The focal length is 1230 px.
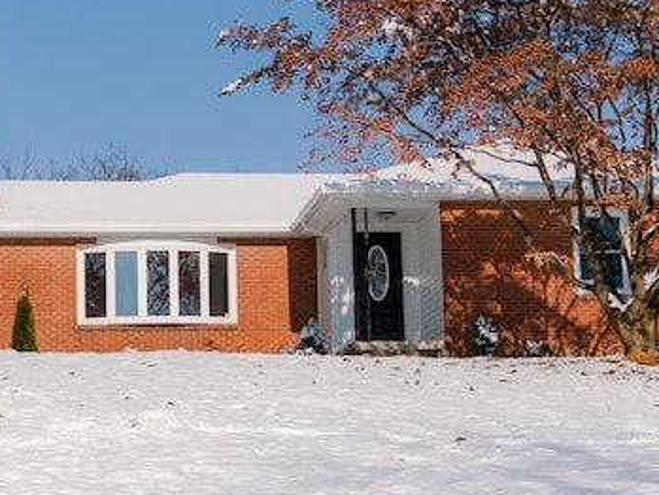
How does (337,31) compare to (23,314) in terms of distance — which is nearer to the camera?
(337,31)

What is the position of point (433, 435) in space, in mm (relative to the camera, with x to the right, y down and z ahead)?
(846, 1539, 10203)

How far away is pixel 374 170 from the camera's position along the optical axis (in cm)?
1648

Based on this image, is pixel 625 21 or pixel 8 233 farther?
pixel 8 233

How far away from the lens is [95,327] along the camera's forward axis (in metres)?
20.8

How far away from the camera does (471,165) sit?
17.0 meters

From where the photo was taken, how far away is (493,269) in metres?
19.5

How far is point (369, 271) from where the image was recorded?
2046 cm

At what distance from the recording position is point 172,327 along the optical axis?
21069 mm

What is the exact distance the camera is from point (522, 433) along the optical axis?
34.3ft

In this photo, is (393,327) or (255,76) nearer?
(255,76)

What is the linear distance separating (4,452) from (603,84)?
9.48m

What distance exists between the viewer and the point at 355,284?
20.2 m

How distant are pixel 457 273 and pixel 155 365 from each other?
679 cm

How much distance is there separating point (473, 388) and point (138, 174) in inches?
1387

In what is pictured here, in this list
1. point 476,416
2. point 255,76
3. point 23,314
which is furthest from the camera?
point 23,314

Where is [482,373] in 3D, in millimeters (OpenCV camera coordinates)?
(1835, 1516, 15090)

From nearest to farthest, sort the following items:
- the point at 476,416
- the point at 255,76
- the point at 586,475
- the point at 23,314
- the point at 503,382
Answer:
the point at 586,475 → the point at 476,416 → the point at 503,382 → the point at 255,76 → the point at 23,314

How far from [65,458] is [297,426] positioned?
7.19 feet

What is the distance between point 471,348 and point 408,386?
20.1 ft

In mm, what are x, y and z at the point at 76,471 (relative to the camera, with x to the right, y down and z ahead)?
(-1787, 1585, 8605)

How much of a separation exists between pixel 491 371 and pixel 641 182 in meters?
5.00

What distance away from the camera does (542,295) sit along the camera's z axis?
1972cm
